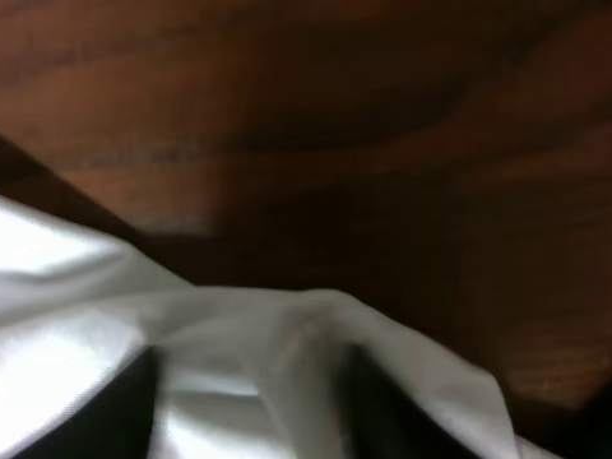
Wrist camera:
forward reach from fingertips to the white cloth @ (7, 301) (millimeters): 21
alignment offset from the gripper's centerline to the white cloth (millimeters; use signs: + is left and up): 67, 7
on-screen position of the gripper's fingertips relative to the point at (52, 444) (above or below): above
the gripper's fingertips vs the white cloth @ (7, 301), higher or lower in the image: lower
